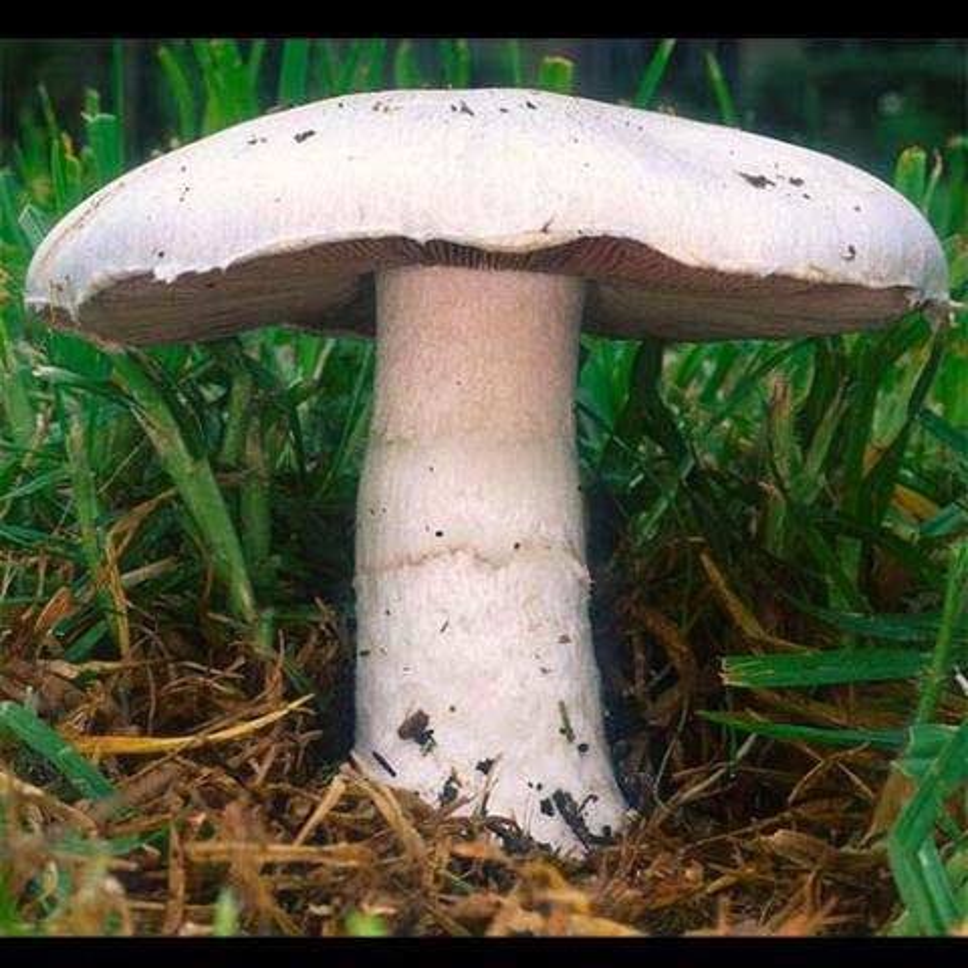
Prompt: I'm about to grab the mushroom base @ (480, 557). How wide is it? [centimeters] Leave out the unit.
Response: 2.4

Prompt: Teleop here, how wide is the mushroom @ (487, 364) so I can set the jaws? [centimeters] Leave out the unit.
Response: 9.6

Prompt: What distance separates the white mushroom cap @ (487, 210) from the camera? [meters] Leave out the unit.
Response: 0.205

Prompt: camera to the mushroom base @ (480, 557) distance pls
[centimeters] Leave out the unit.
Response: 24.2

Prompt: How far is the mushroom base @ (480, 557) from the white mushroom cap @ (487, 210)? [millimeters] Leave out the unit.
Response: 49

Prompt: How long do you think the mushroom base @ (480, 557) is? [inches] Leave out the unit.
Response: 2.3

